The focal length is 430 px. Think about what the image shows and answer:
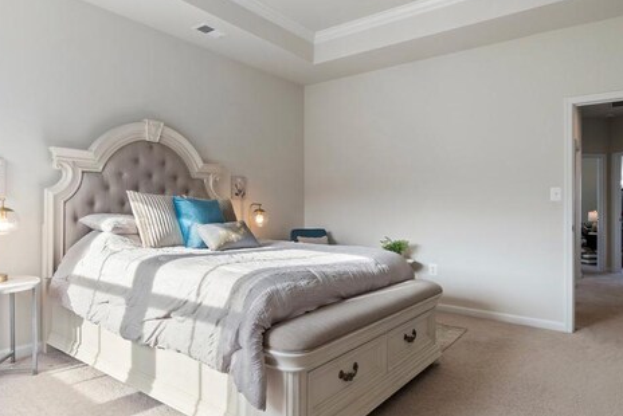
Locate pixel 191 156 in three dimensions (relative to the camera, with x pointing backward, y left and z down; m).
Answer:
(-3.90, 1.10, -0.47)

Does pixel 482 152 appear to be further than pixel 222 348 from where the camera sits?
Yes

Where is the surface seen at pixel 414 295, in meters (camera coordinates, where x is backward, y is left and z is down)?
(-2.47, -0.59, 0.51)

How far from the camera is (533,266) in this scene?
383 cm

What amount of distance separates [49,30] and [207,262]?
7.09 ft

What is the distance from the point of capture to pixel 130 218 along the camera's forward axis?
10.2 feet

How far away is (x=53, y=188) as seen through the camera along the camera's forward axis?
9.77 ft

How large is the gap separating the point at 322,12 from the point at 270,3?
0.51 metres

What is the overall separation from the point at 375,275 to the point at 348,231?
2.56 metres

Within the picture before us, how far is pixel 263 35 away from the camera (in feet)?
12.8

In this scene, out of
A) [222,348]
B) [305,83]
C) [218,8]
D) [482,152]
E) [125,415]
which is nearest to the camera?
[222,348]

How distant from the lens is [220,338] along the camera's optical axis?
1.77 m

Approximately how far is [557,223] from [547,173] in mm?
439

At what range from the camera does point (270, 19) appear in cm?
396

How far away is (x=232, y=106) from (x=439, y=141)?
2145 mm

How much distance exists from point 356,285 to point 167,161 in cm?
222

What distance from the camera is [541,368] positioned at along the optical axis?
279 cm

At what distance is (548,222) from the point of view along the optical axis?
3.75m

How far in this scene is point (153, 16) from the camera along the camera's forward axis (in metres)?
3.47

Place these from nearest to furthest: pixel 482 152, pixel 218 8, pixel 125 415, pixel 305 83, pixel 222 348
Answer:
pixel 222 348, pixel 125 415, pixel 218 8, pixel 482 152, pixel 305 83

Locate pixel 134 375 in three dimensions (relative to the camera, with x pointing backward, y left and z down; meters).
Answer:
(-2.32, 0.97, 0.92)

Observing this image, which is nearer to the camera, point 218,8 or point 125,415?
point 125,415

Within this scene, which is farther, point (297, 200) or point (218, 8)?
point (297, 200)
